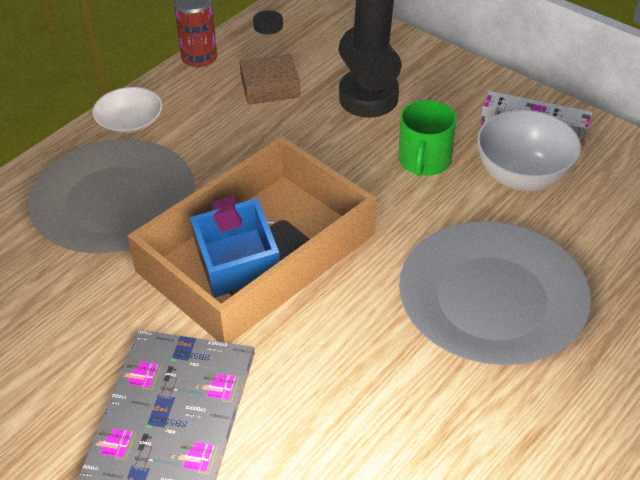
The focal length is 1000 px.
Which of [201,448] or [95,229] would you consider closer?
[201,448]

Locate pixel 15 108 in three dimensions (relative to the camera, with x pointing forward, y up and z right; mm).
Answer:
(2934, 384, -889)

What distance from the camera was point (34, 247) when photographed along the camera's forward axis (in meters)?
1.50

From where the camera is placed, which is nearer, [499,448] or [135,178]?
[499,448]

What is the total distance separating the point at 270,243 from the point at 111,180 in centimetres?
34.7

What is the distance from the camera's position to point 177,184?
1.58 metres

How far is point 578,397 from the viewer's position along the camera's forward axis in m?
1.30

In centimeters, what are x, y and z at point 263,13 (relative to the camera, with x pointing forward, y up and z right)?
(189.5, 42.7, -10.7)

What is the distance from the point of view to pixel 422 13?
6.172 feet

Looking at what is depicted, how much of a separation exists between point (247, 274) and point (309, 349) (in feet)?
0.46

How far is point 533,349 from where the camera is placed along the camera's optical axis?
133.9cm

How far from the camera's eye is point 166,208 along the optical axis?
1.54 metres

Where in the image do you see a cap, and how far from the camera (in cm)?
(268,22), 187.4 cm

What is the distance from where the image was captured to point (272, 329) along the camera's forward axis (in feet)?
4.56

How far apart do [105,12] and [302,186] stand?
1.94 meters

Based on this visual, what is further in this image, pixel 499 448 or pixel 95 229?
pixel 95 229

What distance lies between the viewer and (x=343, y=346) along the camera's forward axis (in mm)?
1367

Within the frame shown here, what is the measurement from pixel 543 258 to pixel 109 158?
2.313 ft
